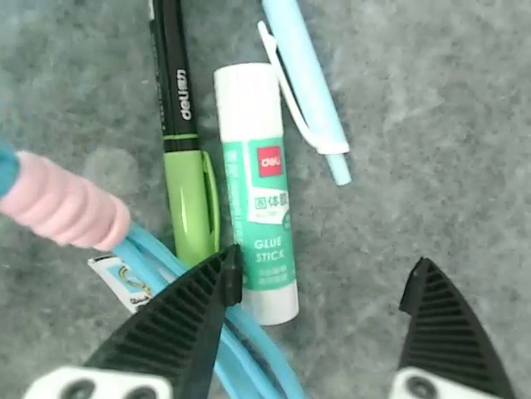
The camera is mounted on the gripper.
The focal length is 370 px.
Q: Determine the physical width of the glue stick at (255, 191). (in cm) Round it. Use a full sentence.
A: Width-wise, the glue stick at (255, 191) comes in at 2 cm.
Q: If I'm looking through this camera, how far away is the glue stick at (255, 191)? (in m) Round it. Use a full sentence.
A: The glue stick at (255, 191) has a depth from the camera of 0.12 m.
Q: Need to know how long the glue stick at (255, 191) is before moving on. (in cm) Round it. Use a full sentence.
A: A ruler laid along the glue stick at (255, 191) would read about 9 cm.
